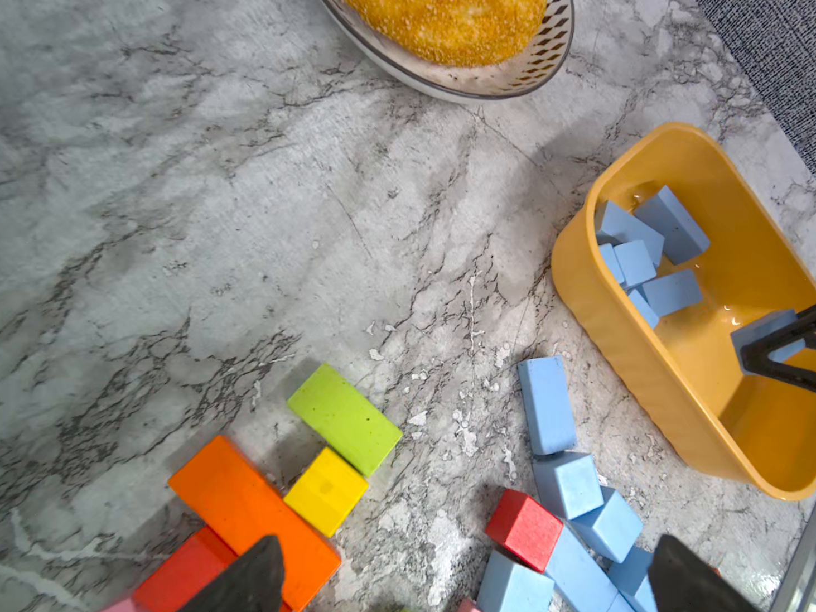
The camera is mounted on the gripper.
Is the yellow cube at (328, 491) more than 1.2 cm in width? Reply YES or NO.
YES
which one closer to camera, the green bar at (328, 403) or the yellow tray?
the green bar
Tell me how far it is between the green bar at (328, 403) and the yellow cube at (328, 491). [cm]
4.3 cm
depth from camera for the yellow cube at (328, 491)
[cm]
18.1 cm
